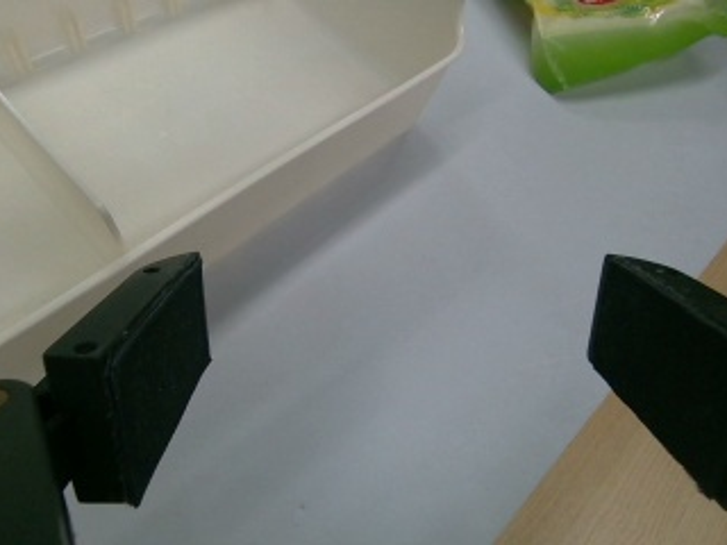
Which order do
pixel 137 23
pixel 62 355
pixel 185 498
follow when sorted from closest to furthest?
pixel 62 355, pixel 185 498, pixel 137 23

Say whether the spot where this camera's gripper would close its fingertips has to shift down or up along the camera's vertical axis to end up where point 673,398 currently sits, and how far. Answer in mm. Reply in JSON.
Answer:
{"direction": "down", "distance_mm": 18}

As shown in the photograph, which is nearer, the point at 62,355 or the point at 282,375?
the point at 62,355

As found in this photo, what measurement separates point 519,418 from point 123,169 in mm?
187

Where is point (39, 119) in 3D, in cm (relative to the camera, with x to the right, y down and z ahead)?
(-13.7, -6.5, 20.3)

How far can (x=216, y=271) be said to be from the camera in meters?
0.190

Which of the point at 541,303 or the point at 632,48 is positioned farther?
the point at 632,48

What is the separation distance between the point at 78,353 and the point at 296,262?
136 mm

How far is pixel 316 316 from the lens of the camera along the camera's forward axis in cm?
19.1

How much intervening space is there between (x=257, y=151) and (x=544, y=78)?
0.173m

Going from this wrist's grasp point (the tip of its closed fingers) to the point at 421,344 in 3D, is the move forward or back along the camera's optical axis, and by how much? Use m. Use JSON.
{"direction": "forward", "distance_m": 0.083}

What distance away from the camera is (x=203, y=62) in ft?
0.774

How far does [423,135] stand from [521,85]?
0.079 metres

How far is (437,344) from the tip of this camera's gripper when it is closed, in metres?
0.091

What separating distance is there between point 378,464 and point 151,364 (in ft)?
0.379

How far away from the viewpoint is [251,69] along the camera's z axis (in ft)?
0.789

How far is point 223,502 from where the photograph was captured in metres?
0.155

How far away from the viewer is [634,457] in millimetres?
193

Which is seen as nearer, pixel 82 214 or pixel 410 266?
pixel 82 214

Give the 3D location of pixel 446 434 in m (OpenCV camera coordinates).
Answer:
(0.030, 0.059, 0.181)

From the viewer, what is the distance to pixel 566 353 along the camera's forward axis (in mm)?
207

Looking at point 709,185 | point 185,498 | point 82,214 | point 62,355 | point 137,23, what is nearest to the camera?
point 62,355

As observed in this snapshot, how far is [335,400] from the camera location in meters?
0.178

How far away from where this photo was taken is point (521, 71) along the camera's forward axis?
0.945 feet

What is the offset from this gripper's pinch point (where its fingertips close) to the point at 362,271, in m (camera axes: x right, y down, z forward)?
(-0.007, -0.003, 0.092)

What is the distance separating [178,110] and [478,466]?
7.66 inches

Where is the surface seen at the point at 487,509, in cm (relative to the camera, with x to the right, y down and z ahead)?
(4.3, 8.2, 17.2)
